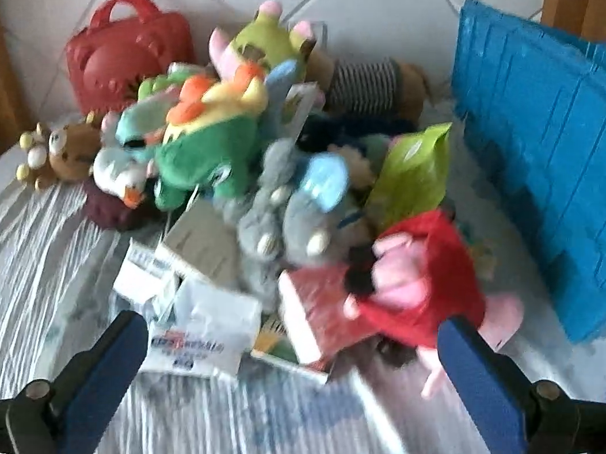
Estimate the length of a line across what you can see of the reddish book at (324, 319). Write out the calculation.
True size ≈ 8.5 cm
Opposite edges: (299, 269), (340, 350)
Size in the image = √((340 − 299)² + (350 − 269)²) = 91 px
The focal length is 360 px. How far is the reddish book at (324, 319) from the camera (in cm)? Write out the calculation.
Depth = focal length × true size ÷ size in the image = 360 × 8.5 ÷ 91 = 33.6 cm
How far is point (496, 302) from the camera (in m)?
0.303
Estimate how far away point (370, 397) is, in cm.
32.5
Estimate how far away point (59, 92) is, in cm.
83.0
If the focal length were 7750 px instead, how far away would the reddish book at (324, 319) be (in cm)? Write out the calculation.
Depth = focal length × true size ÷ size in the image = 7750 × 8.5 ÷ 91 = 723.9 cm
